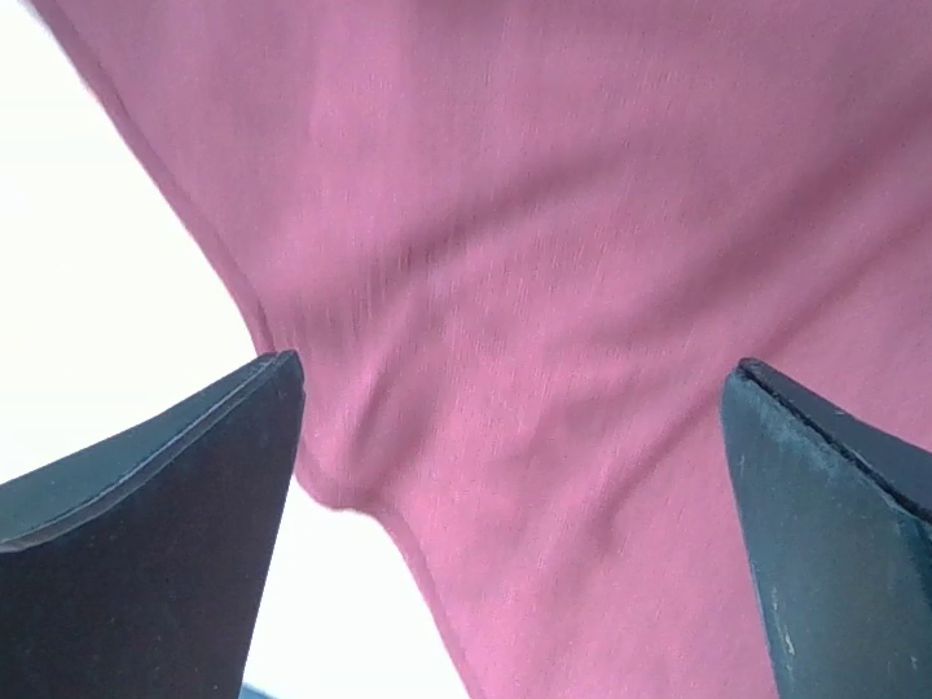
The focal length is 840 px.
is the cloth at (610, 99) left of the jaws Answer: No
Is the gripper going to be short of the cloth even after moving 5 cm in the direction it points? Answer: Yes
